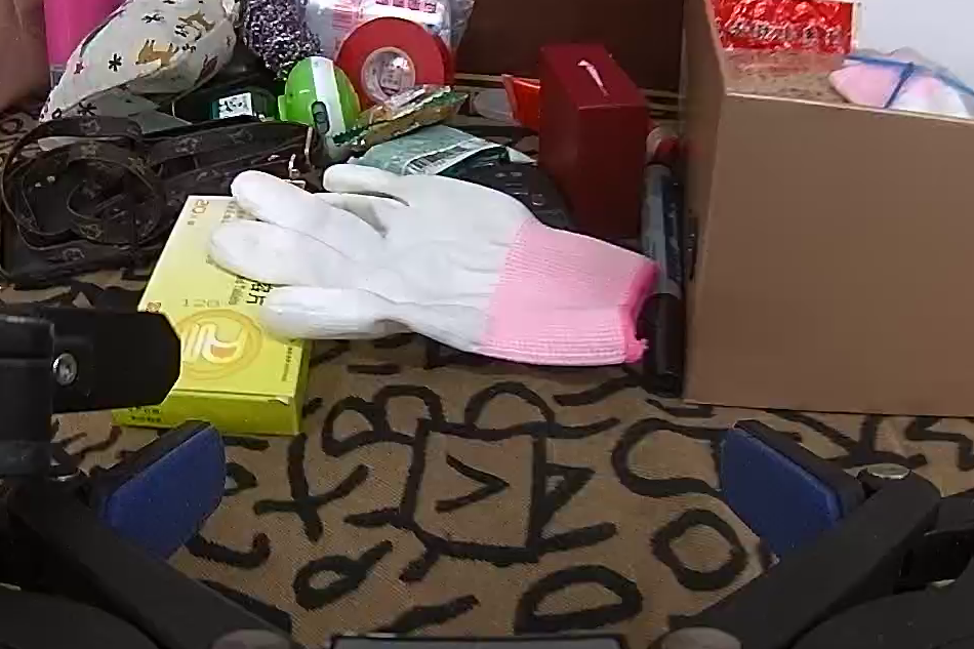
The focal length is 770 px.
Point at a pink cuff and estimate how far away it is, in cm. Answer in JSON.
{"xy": [567, 296], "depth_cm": 27.9}
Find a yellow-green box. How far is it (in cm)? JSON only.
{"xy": [242, 380], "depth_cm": 24.0}
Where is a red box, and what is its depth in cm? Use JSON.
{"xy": [596, 121], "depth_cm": 32.3}
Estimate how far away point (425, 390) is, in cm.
26.6
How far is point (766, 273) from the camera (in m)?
0.23
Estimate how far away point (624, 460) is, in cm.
23.7
